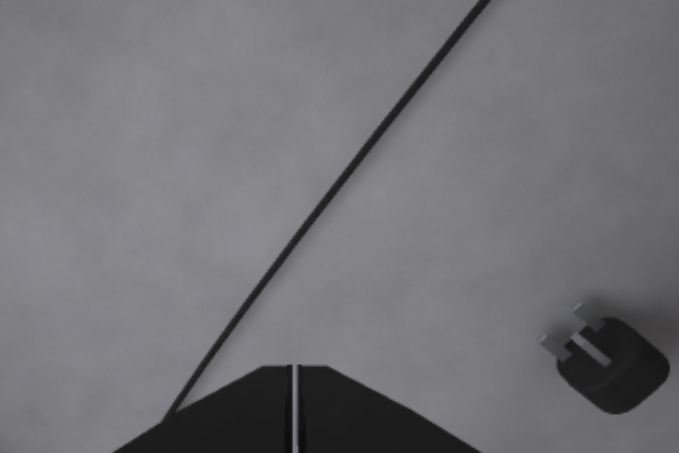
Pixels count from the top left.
To line up with the charger, the gripper must shift right.
Measured sideways from the fingers, the position of point <267, 56> is 0.012 m to the left.
The off-center distance of point <584, 186> from the gripper centerline is 0.137 m to the right.
On the wrist cam picture, point <267, 56> is away from where the fingers aim, vertically, by 0.086 m up.
